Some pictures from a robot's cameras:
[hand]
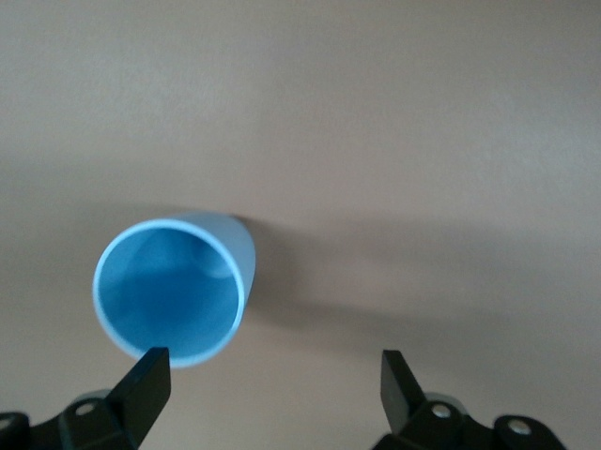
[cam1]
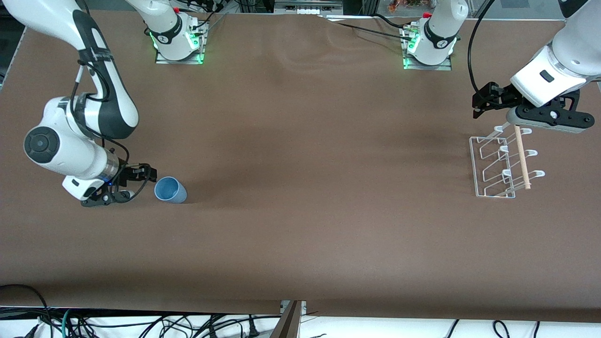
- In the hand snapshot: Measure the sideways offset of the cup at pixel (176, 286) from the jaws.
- About 80 millimeters to the left, I think.
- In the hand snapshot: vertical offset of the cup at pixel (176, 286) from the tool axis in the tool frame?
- You need 5 millimeters up.
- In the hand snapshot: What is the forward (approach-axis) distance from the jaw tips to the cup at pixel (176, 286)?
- The cup at pixel (176, 286): 99 millimeters.
